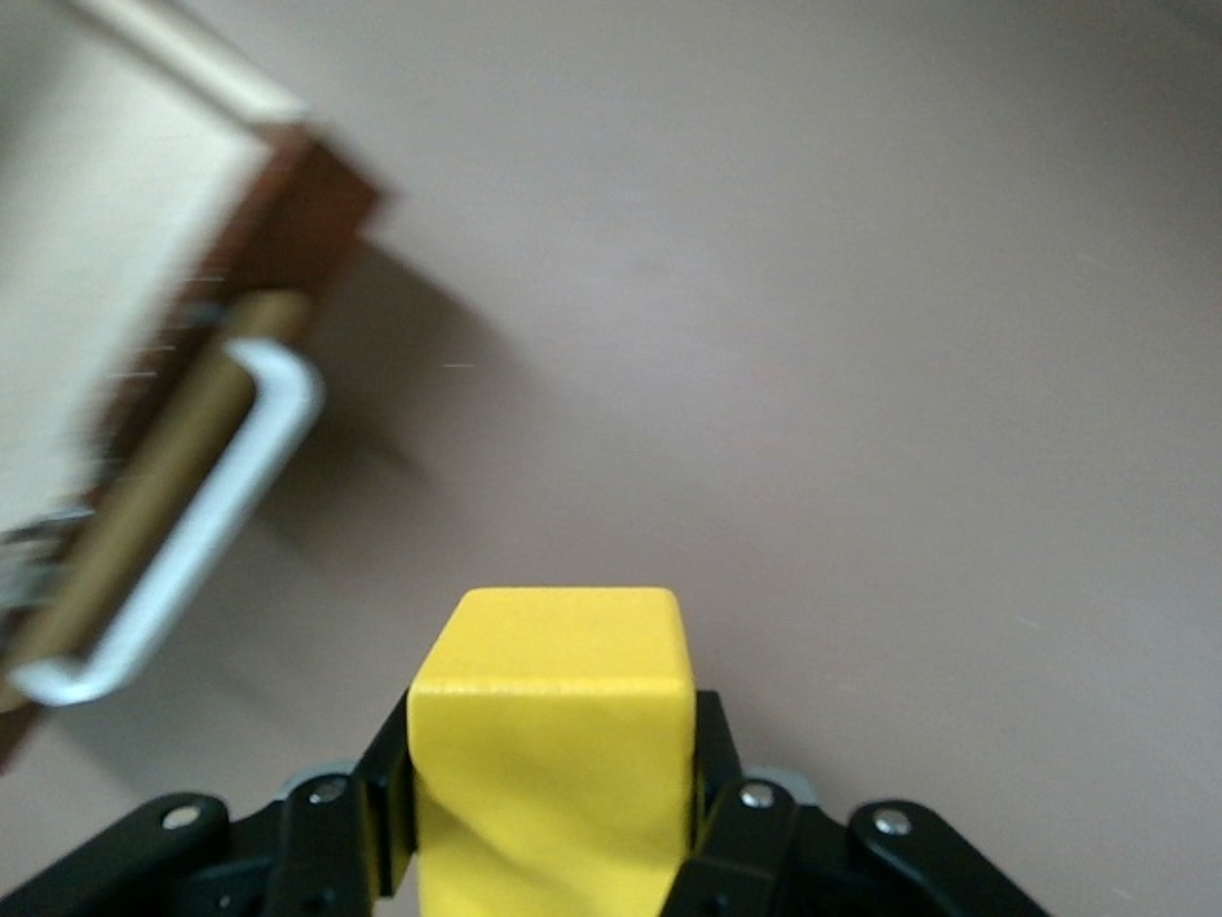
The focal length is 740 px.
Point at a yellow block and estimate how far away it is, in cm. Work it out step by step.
Pixel: (554, 696)
Edge pixels: (411, 752), (692, 752)
Apparent span = 692 - 411 = 281 px
Physical span ≈ 4.8 cm
Distance from the camera = focal length * physical span / apparent span = 740 * 4.8 / 281 = 12.6 cm
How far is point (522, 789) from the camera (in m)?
0.124
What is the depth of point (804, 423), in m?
0.397
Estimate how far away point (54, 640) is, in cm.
30.7
